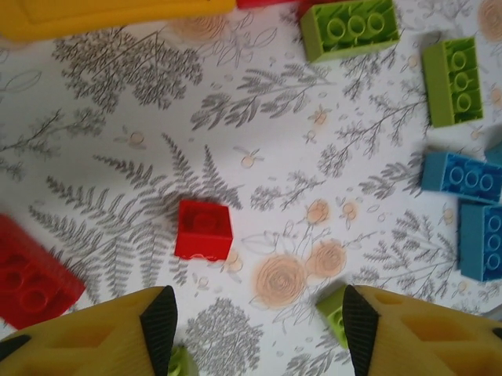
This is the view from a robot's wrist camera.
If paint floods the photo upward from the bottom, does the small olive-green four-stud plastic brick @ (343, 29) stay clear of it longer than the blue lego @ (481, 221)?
yes
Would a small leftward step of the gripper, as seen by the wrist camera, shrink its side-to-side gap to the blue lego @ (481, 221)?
no
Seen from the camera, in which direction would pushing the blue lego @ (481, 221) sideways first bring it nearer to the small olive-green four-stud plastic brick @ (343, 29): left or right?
left
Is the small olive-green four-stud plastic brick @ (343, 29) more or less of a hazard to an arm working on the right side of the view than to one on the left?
more
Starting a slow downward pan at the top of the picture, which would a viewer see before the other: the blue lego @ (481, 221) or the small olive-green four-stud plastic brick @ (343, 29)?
the small olive-green four-stud plastic brick
